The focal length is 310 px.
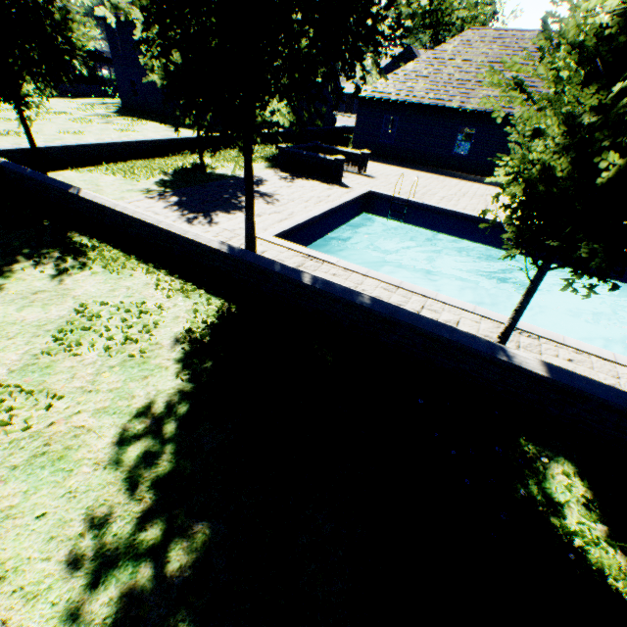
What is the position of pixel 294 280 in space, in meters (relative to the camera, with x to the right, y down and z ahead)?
(-0.34, -0.59, 5.64)

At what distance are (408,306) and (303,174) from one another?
1159 centimetres

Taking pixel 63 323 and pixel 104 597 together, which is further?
pixel 63 323

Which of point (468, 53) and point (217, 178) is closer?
point (217, 178)

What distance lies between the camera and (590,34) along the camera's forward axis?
265cm

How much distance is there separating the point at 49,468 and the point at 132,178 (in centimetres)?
1189

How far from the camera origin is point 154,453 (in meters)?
3.59

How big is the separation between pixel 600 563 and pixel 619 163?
3894 millimetres

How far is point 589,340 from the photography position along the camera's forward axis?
376 inches

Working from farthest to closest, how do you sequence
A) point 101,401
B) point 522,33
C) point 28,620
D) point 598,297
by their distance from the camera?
point 522,33
point 598,297
point 101,401
point 28,620

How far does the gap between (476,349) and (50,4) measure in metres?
13.3

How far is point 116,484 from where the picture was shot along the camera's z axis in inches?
129

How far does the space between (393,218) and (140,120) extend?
2475 cm

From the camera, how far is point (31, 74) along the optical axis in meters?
9.61

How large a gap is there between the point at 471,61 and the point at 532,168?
22761 mm

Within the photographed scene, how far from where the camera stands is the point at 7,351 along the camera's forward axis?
4.60 meters

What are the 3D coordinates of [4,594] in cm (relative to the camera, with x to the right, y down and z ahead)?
(-250, 227, 254)

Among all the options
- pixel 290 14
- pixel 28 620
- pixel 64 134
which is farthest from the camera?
pixel 64 134

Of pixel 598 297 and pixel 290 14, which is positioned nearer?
pixel 290 14

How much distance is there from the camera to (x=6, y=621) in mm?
2418

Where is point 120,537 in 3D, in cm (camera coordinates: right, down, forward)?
(-179, 209, 292)

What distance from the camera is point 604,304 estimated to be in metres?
11.4

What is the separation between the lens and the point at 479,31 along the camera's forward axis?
20.6 m
